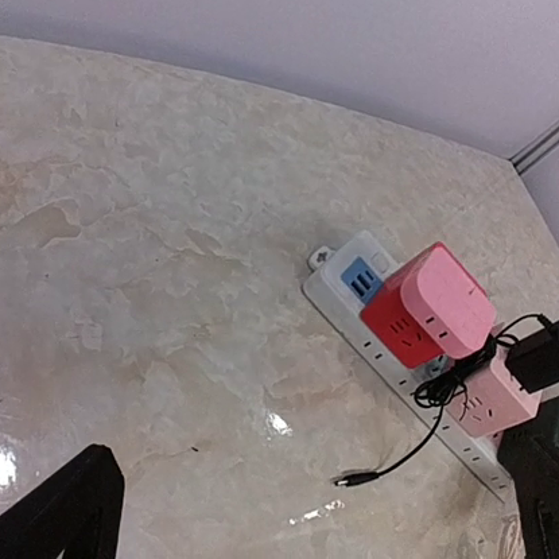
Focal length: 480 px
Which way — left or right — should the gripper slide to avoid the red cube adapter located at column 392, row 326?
Left.

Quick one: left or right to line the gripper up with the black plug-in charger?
Right.

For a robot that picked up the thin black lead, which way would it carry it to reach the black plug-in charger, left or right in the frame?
Right.

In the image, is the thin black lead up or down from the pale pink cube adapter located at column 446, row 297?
Down.

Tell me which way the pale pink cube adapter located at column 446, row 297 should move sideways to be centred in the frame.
Left.

